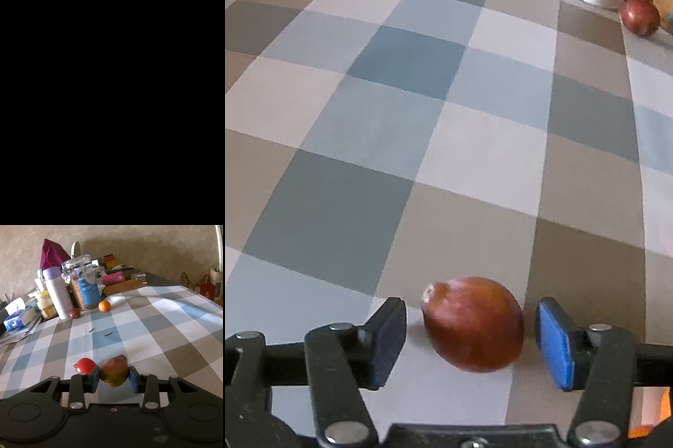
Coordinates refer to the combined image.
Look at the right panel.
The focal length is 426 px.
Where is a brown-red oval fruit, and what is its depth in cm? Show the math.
Pixel: (473, 324)
Edge pixels: (426, 333), (523, 317)
Apparent size = sqrt((523 - 426)^2 + (333 - 317)^2) = 98 px
Actual size: about 3.5 cm
Distance from the camera = focal length * actual size / apparent size = 426 * 3.5 / 98 = 15.2 cm
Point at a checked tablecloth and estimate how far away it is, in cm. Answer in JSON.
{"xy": [334, 110], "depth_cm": 22.7}
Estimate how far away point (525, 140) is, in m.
0.245
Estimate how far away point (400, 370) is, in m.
0.159
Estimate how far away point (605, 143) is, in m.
0.260
